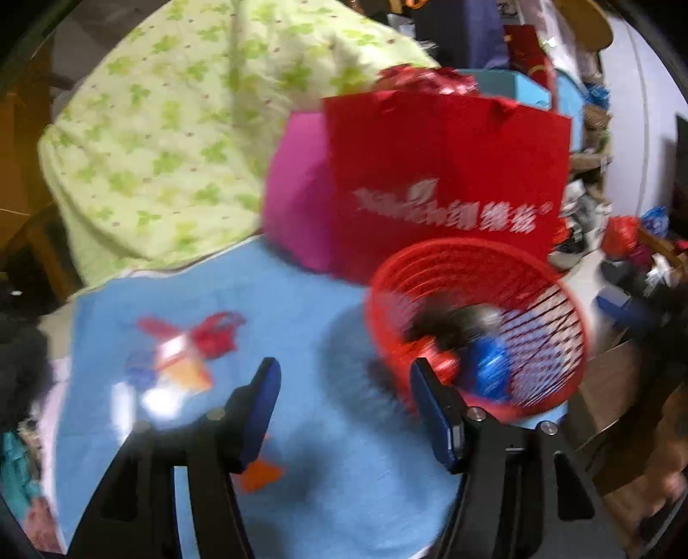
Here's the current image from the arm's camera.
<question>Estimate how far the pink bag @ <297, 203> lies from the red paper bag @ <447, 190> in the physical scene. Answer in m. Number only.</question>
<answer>0.299</answer>
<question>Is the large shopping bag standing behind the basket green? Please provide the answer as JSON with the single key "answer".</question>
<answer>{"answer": "no"}</answer>
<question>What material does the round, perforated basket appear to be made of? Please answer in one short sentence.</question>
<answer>The basket appears to be made of plastic.</answer>
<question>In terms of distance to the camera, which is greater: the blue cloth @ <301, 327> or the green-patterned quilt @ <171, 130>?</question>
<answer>green-patterned quilt</answer>
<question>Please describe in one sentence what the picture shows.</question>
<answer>The picture shows a cluttered room in which a black two-part gripper is held over a blue cloth bearing a red basket and several small items, with a red shopping bag, a pink object and a green-patterned fabric behind them.</answer>
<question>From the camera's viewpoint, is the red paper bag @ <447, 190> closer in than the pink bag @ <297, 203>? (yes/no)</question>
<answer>yes</answer>
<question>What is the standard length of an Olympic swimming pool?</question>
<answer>50 metres</answer>
